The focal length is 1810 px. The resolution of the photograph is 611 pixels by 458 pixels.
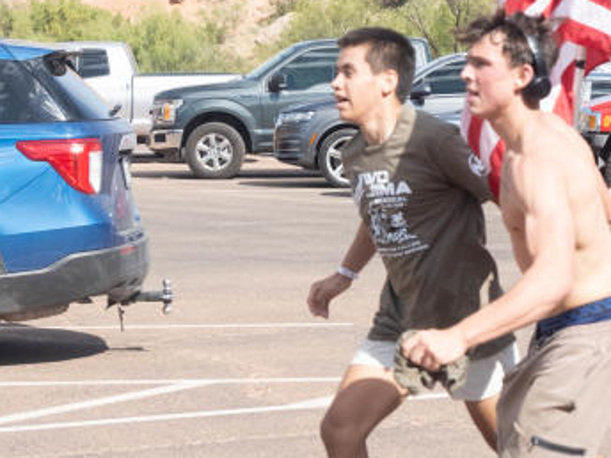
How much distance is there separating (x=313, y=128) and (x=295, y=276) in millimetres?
10549

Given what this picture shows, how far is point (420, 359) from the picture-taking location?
167 inches

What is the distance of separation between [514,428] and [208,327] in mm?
7209

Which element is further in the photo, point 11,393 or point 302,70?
point 302,70

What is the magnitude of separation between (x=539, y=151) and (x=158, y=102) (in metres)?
24.9

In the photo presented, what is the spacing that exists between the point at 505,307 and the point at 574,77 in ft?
6.83

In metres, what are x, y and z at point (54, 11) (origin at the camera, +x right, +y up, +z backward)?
(-7.90, 6.89, -58.53)

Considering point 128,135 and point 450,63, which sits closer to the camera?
point 128,135

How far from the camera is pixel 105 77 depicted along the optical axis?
29.9 metres

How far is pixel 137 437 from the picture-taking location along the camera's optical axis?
825cm

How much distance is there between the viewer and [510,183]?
4.61 m

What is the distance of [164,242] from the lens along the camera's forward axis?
57.7 feet

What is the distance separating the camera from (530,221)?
14.8 ft

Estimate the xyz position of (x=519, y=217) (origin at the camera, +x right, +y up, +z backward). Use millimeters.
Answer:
(545, 30, -4605)

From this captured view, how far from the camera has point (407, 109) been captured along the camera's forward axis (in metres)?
5.72

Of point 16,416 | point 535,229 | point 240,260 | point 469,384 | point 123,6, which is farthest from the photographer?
point 123,6

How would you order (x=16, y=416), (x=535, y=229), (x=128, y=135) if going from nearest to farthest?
(x=535, y=229) → (x=16, y=416) → (x=128, y=135)

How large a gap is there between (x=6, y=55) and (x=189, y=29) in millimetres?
48956

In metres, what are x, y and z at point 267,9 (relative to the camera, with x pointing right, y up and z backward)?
(-1.34, 7.84, -65.33)

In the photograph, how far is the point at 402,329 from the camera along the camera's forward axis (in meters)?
5.54

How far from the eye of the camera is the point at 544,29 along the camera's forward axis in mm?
4855

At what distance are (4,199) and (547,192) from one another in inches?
229

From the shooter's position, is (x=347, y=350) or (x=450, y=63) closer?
(x=347, y=350)
